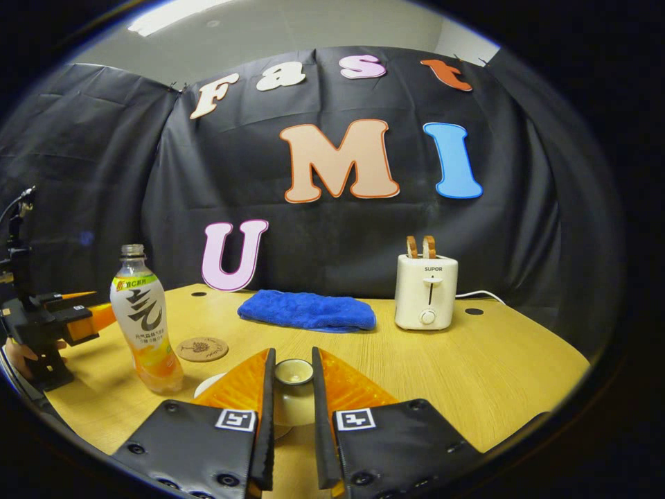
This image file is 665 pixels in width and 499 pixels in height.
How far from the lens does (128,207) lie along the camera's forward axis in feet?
2.246

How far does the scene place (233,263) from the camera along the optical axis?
798 mm

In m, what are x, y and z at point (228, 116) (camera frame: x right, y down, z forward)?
(-0.471, -0.744, 0.809)

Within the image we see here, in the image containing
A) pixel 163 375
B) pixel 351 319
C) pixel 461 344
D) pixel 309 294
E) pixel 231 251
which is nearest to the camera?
pixel 163 375

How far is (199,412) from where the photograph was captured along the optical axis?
51mm

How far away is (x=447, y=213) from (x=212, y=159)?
38.18 inches

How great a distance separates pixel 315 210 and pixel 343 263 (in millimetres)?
221

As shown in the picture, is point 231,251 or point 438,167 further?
point 231,251

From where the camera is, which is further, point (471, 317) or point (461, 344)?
point (471, 317)

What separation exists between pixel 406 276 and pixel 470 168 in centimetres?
52.0

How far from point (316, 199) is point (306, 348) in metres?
0.541

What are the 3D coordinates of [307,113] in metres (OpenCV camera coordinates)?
(-0.074, -0.624, 0.737)

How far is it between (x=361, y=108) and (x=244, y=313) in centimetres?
89.5

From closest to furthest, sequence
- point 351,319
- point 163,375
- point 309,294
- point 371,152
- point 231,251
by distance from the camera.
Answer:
point 163,375
point 351,319
point 309,294
point 371,152
point 231,251

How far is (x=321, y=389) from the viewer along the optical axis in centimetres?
8.9

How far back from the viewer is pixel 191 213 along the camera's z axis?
81.5cm

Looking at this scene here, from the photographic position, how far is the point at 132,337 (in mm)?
122

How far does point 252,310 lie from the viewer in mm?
489

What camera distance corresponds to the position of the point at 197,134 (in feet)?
2.751

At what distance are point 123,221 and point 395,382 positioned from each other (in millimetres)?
1166

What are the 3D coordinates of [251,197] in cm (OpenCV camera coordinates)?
(-30.2, -22.5, 77.7)

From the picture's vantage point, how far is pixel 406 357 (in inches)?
12.57
